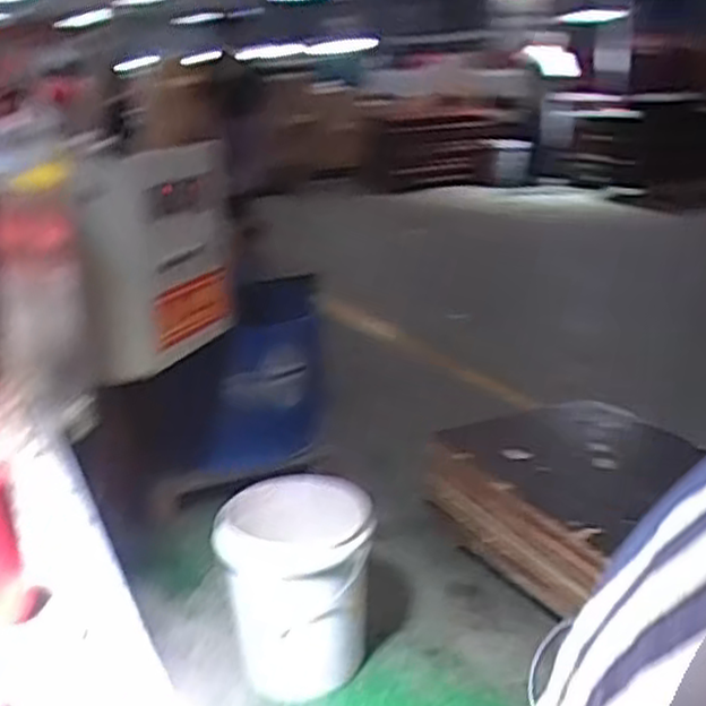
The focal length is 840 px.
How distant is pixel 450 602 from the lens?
6.783 feet

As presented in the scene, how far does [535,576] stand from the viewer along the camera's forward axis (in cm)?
203.0

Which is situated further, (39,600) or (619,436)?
(619,436)

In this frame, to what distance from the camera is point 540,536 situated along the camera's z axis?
2.014 m

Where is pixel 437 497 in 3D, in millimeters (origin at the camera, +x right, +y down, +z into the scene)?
(230, 394, 2304)

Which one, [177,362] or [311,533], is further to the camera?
[177,362]

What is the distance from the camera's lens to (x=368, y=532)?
170.8 centimetres

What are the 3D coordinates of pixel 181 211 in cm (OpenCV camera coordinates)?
(-40.2, -33.3, 197.0)

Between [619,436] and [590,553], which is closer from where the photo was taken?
[590,553]

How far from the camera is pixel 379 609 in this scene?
2031 millimetres

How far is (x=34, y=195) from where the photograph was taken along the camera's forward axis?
5.326 ft

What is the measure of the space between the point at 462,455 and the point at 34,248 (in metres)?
1.245

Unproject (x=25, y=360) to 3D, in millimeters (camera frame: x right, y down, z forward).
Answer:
(-702, 16, 1793)

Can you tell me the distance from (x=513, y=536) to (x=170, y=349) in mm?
1000

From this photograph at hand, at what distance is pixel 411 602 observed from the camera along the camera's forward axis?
205.4 centimetres

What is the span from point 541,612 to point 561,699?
1.928 metres

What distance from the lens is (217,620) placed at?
2023 millimetres

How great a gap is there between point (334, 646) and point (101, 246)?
997 millimetres

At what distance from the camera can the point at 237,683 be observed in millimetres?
1896

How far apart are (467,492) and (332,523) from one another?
0.595 metres

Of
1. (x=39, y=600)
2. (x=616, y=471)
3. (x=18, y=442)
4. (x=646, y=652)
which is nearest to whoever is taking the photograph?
(x=646, y=652)

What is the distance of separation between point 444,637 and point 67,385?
108.0cm

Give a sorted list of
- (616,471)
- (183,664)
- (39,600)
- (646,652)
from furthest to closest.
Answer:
(616,471)
(183,664)
(39,600)
(646,652)
